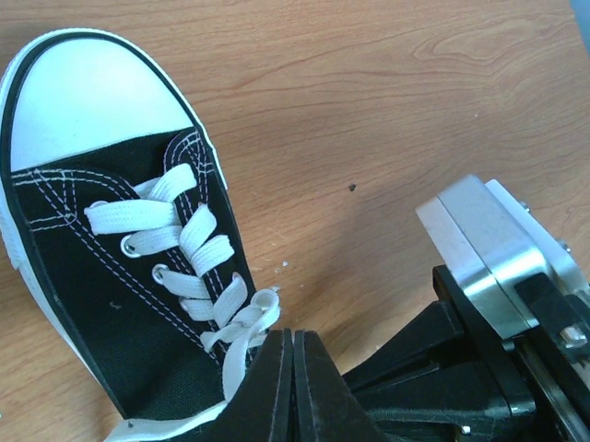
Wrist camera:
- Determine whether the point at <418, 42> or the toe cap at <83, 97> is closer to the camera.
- Going with the toe cap at <83, 97>.
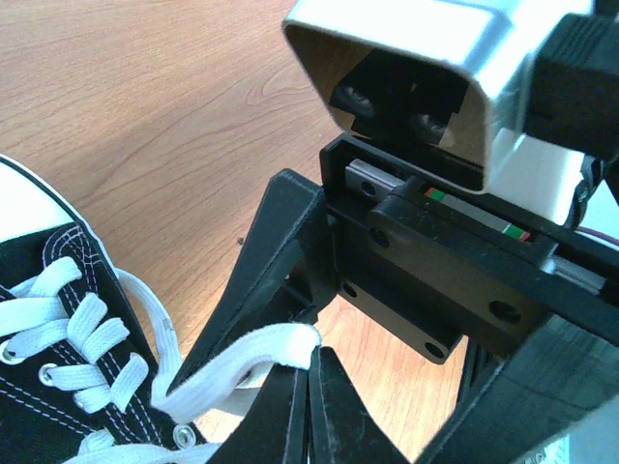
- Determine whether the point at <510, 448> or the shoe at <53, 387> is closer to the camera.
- Going with the point at <510, 448>.
